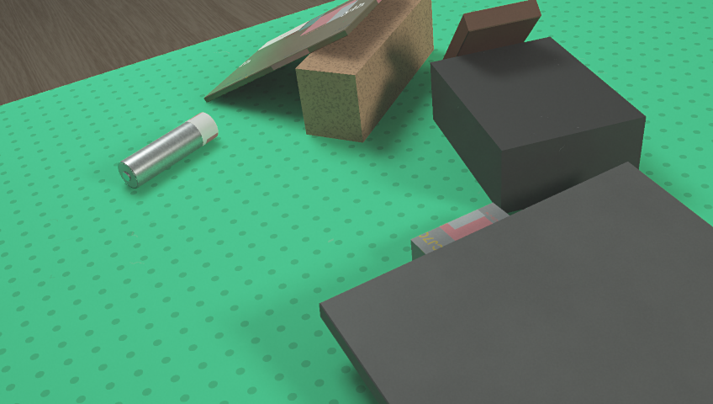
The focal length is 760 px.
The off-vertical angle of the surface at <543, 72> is 90 deg.
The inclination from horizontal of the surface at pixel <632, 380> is 8 deg.
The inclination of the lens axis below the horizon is 36 deg.
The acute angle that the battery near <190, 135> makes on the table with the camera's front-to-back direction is 42 deg.
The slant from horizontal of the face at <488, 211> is 0 deg.
